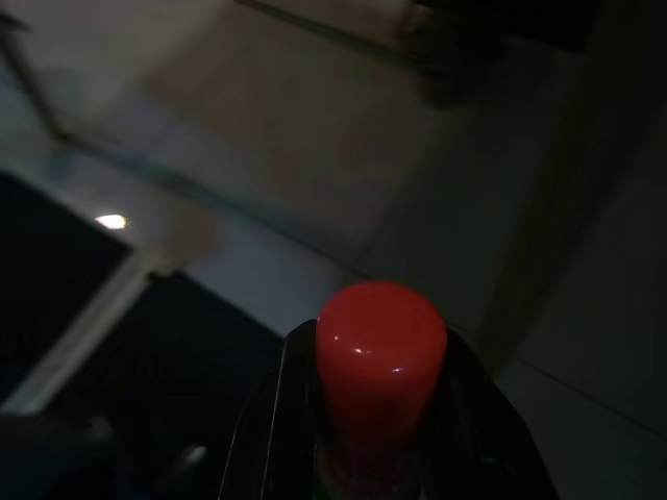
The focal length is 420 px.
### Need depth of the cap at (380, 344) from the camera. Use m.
about 0.069 metres

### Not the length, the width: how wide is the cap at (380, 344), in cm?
about 2.1 centimetres

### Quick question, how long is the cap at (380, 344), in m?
about 0.033 metres

